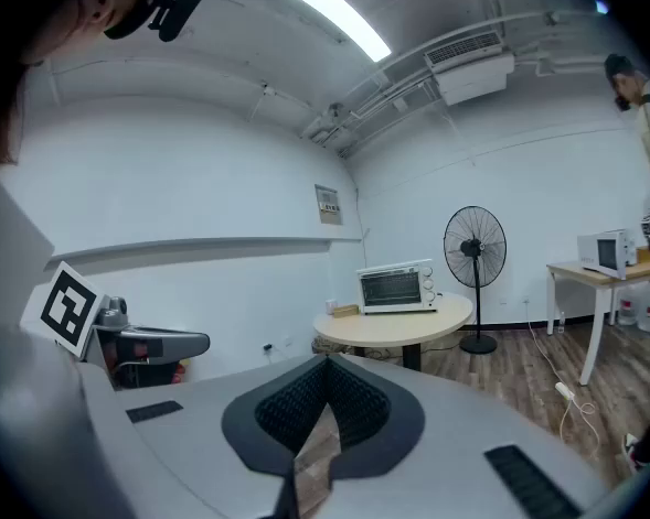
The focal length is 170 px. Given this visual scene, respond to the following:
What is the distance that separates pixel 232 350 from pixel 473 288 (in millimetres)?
2580

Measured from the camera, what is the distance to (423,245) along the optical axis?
194.7 cm

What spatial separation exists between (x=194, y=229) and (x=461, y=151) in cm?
291.7

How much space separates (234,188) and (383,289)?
4.866 feet

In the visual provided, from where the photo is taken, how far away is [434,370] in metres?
1.116

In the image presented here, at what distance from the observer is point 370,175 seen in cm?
246.0

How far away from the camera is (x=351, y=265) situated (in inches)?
92.18

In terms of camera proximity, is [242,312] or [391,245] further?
[391,245]

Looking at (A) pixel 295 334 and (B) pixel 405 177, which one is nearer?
(A) pixel 295 334

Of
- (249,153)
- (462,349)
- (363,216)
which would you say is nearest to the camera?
(462,349)

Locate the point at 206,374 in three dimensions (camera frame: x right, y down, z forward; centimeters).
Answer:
(-95.9, 89.8, 99.8)

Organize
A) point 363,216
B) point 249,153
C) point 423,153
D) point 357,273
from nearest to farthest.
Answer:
point 357,273 < point 249,153 < point 423,153 < point 363,216

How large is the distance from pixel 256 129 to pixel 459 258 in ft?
8.799

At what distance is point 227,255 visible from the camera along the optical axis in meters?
1.328

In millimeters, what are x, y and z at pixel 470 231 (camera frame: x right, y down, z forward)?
(1554, -321, 1420)

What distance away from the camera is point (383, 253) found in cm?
234.8

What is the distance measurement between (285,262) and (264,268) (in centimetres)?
24.0

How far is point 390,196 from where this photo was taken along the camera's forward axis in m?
2.250

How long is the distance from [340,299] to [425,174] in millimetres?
2013

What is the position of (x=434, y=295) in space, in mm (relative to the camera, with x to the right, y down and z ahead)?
(524, 170, 694)

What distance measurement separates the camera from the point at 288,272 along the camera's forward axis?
5.623 ft

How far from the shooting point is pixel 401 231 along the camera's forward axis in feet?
7.078

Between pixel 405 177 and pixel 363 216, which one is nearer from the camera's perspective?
pixel 405 177
